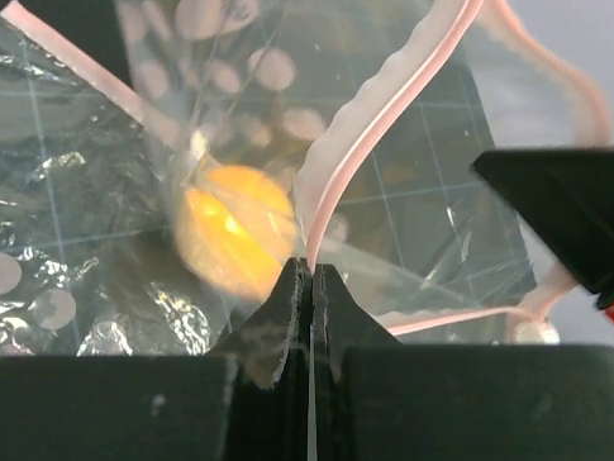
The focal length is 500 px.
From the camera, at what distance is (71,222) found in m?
0.34

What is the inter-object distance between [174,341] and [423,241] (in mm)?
318

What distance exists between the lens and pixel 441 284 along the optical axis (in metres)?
0.57

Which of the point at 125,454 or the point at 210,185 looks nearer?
the point at 125,454

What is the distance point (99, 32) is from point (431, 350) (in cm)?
42.5

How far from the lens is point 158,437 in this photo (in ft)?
0.10

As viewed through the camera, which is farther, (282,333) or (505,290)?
(505,290)

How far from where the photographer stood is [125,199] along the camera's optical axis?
14.59 inches

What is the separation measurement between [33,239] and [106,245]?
46 millimetres

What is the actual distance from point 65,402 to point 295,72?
492 millimetres

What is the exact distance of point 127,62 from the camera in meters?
0.40

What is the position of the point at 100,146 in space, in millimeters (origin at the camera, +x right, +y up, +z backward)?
(-152, 62, -368)

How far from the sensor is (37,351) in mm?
317

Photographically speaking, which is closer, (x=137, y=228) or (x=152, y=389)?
(x=152, y=389)

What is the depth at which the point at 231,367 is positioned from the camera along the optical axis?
3.7cm

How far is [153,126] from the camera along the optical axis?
1.299 feet

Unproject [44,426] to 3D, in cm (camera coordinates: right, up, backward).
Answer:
(-1.7, -1.2, -3.2)

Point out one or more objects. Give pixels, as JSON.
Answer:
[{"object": "stiffer zipper", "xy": [404, 85]}]
